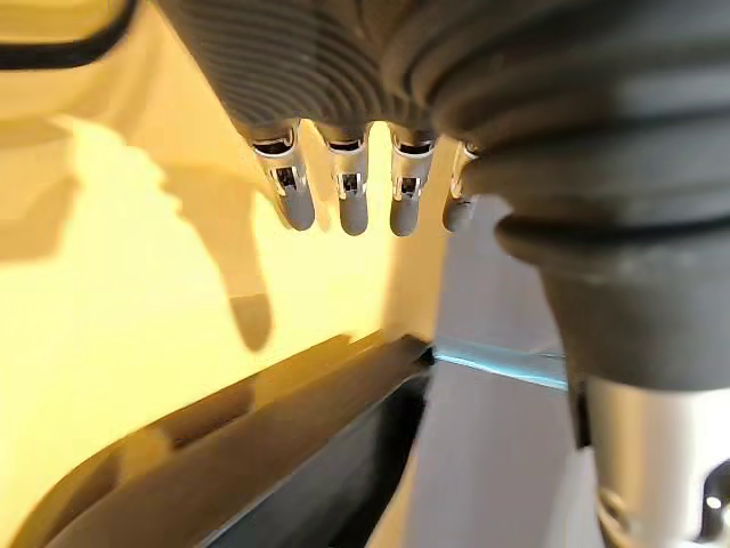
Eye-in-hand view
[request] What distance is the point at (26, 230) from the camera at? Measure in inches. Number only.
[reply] 3.4
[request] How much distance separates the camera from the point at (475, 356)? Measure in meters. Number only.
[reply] 0.678
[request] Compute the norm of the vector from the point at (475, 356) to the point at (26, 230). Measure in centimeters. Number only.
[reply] 67.5
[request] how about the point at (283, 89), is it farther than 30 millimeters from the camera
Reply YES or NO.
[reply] YES
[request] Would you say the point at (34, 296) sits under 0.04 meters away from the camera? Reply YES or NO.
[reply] NO
